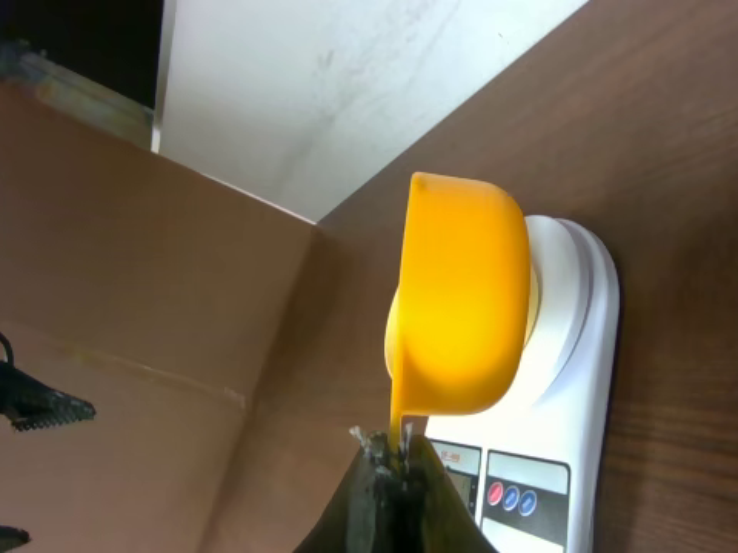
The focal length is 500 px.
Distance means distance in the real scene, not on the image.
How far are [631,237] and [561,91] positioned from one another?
0.654 ft

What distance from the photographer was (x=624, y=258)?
29.5 centimetres

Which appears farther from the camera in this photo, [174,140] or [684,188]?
[174,140]

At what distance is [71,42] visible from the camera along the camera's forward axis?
1000 mm

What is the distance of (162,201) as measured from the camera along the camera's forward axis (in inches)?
41.67

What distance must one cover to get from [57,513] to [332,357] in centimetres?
58.7

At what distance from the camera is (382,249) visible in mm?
692

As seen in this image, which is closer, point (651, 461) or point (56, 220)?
point (651, 461)

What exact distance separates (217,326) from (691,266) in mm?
924

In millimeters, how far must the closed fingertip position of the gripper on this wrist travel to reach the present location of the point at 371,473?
21

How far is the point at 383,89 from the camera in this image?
667 millimetres

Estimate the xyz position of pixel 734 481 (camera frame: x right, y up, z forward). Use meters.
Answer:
(0.151, -0.085, 0.195)

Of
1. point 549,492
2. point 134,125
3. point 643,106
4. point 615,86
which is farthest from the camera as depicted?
point 134,125

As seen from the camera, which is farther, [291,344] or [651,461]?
[291,344]

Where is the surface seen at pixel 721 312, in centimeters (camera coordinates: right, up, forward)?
(17.0, -1.7, 22.7)

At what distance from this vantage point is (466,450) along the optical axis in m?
0.324

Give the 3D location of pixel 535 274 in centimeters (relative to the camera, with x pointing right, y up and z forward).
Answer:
(10.2, 0.1, 30.0)

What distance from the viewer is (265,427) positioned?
860 mm

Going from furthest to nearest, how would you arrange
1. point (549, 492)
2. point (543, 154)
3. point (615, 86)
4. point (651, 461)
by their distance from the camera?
point (543, 154)
point (615, 86)
point (549, 492)
point (651, 461)

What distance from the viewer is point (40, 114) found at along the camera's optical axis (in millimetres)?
1023

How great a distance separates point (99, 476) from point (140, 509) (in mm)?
93

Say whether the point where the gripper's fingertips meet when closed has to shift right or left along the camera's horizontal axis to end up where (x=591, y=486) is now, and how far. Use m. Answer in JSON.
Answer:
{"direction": "right", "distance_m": 0.104}

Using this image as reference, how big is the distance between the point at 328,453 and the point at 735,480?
1.476 feet

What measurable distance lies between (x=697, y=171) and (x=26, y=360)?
3.399 feet

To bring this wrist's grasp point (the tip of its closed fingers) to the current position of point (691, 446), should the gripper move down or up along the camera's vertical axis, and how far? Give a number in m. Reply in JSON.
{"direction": "down", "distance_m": 0.043}

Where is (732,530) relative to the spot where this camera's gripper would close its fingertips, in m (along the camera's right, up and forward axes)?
(0.139, -0.068, 0.094)

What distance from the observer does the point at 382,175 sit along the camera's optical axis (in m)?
0.836
